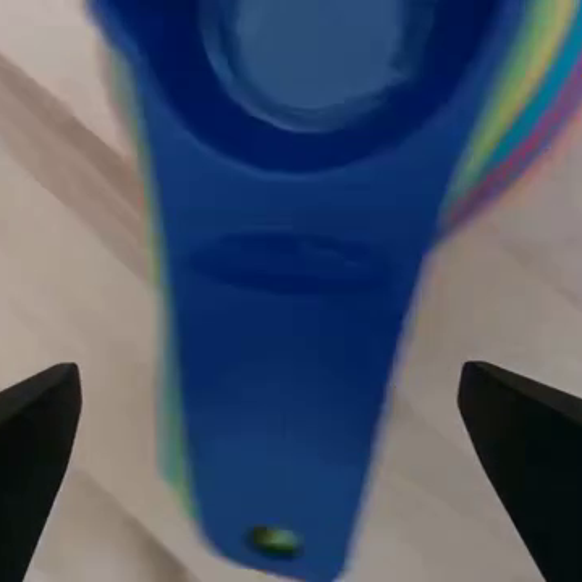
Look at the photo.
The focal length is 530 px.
The TCP, moving up or down in the tool frame to center on the broad dark blue plastic handle at column 296, row 210, needs to go 4.1 cm up.
